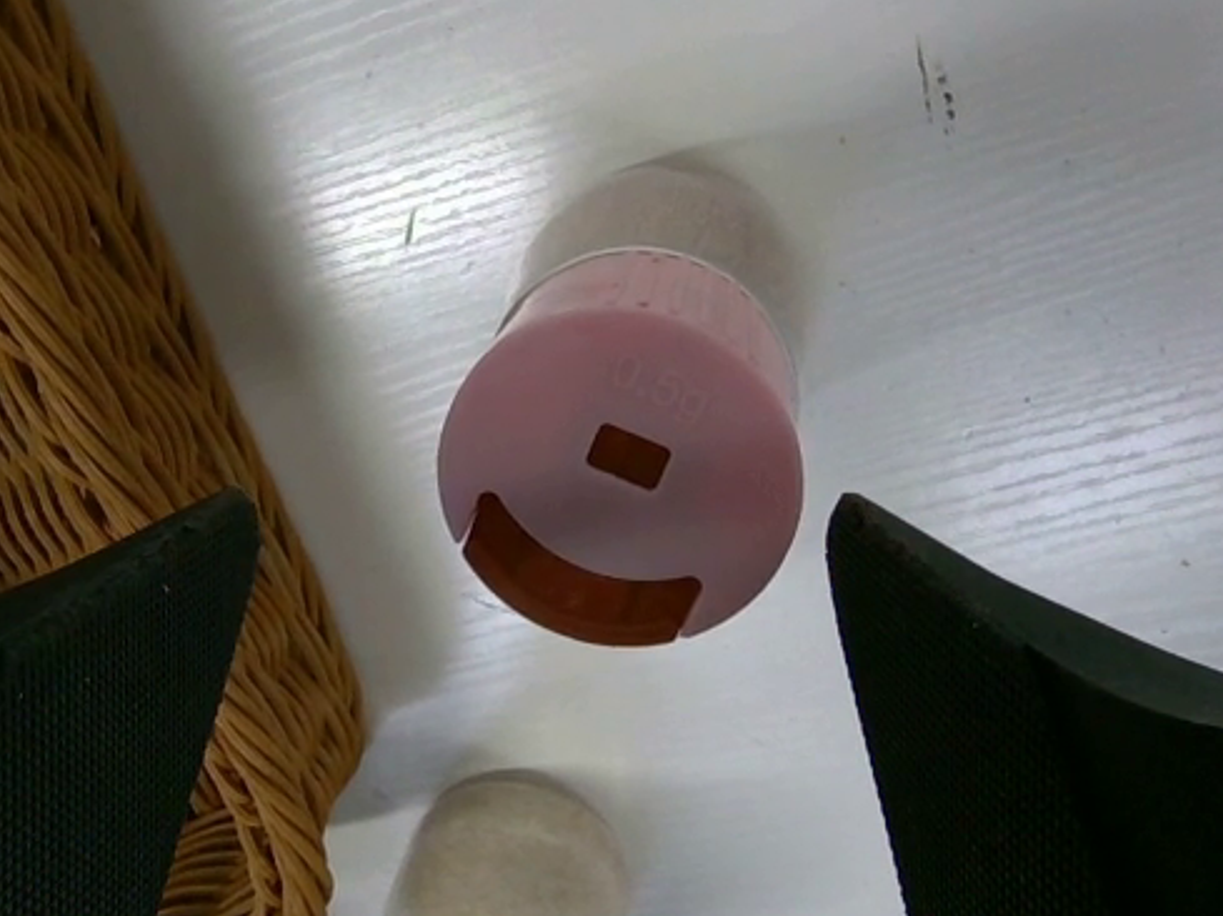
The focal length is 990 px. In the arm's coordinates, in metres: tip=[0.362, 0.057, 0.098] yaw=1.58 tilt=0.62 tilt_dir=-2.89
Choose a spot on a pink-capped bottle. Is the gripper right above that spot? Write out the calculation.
Pink-capped bottle: pixel (619, 449)
Going straight down, the gripper lands at: (538, 511)
Error right in the picture: about 0.014 m
Error up in the picture: about 0.019 m
Picture right, in the arm's axes = (cos(yaw), sin(yaw)) = (cos(1.58), sin(1.58)) = (-0.009, 1.000)
Picture up, in the arm's axes = (-sin(yaw), cos(yaw)) = (-1.000, -0.009)
Move = error right * picture right + error up * picture up = 0.014 * (-0.009, 1.000) + 0.019 * (-1.000, -0.009) = (-0.019, 0.014) m
Goal = tip + move = (0.362, 0.057) + (-0.019, 0.014) = (0.343, 0.071) m
Length of the move = sqrt((-0.019)^2 + 0.014^2) = 0.024 m
Lined up (within 0.02 m)? 0.024 >= 0.02, so no
